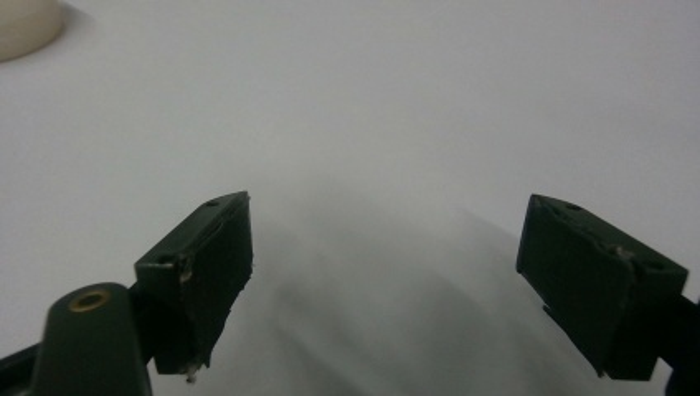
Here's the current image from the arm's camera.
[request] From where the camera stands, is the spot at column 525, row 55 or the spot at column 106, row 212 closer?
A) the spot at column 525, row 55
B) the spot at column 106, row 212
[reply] B) the spot at column 106, row 212
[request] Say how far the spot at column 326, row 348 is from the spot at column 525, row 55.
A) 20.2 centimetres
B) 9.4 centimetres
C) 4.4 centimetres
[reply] A) 20.2 centimetres
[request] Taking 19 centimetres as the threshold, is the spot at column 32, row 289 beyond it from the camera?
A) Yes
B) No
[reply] B) No
